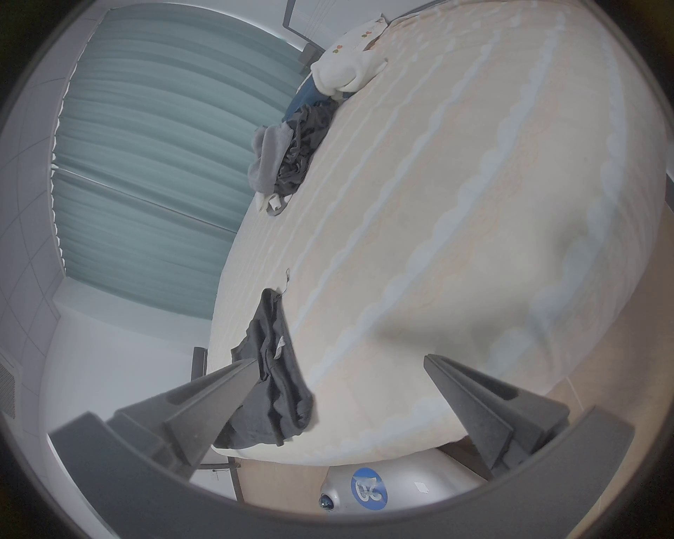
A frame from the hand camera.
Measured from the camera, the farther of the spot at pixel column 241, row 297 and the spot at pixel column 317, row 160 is the spot at pixel column 241, row 297.
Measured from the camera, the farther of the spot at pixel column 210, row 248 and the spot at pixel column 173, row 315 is the spot at pixel column 173, row 315.
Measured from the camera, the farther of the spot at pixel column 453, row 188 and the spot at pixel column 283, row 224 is the spot at pixel column 283, row 224.
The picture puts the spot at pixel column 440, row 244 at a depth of 11 centimetres.
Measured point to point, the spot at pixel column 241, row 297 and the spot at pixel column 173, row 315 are 259 centimetres apart.
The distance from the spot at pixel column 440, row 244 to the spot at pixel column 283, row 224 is 34 centimetres.
